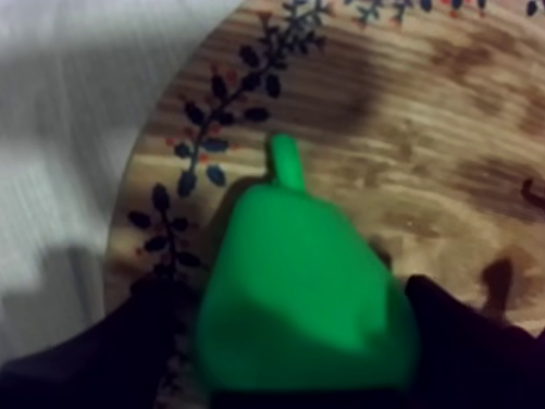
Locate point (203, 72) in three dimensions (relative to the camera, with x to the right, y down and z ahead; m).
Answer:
(-0.023, -0.044, 0.133)

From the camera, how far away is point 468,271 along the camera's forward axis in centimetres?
16.1

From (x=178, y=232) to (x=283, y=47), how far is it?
72 millimetres

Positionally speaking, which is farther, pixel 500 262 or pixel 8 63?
pixel 500 262

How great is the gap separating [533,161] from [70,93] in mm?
189

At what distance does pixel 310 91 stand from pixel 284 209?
1.76 inches

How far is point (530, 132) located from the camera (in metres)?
0.153

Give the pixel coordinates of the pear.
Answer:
[298, 284]

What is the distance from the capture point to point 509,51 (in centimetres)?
14.4

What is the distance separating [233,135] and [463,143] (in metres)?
0.089

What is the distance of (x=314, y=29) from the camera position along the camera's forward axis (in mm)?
134

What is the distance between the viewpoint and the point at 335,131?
0.473ft

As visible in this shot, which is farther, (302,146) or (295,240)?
(302,146)

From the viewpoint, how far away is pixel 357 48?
138mm

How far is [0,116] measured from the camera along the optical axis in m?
0.137

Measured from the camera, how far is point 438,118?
149mm

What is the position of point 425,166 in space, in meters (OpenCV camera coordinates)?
(0.058, -0.014, 0.152)

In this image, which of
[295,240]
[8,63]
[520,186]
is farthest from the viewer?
[520,186]
